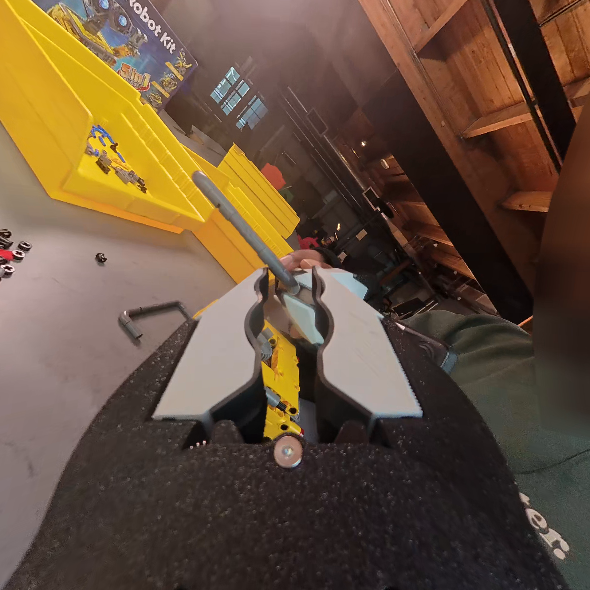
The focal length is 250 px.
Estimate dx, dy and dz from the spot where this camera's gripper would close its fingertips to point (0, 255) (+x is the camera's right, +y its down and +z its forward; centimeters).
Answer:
(-21.7, -1.5, 3.0)

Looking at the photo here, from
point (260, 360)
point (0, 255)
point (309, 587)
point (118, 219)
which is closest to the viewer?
point (309, 587)

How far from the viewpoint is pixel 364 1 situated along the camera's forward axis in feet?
9.585

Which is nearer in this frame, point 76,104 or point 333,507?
point 333,507

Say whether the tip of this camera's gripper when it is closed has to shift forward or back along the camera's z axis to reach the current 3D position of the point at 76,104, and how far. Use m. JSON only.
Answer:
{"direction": "forward", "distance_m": 0.076}

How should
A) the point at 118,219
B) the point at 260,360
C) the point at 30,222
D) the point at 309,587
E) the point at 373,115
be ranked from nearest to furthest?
the point at 309,587 → the point at 260,360 → the point at 30,222 → the point at 118,219 → the point at 373,115

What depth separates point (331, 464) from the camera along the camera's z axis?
5.0 cm

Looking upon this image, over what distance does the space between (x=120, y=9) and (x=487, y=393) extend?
75.8 centimetres

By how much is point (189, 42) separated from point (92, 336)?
4853mm

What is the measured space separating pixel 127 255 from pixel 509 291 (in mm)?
5499

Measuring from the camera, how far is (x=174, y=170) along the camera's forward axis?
44.6 centimetres

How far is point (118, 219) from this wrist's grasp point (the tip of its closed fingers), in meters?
0.309

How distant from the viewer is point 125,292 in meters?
0.257

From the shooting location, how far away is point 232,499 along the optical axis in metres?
0.045

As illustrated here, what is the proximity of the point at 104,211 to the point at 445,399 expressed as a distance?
0.394 meters

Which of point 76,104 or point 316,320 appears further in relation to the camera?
point 76,104

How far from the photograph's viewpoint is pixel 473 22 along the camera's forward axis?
2.554 meters

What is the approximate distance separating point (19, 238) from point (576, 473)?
1.579 ft

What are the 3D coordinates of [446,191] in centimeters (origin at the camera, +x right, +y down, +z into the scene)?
(229.8, -156.9, 376.7)

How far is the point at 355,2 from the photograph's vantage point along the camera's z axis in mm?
3055

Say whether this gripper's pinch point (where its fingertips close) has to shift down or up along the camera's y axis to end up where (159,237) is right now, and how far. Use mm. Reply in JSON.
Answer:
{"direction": "up", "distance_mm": 75}

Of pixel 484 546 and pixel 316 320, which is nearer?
pixel 484 546

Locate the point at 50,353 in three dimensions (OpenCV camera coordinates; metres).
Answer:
(-0.168, 0.040, 0.170)

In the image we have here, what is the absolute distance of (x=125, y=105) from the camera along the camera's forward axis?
0.465m

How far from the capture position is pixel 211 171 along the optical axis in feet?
1.875

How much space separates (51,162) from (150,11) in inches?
15.41

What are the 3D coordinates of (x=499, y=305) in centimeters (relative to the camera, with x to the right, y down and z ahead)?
(366.4, 19.5, 443.5)
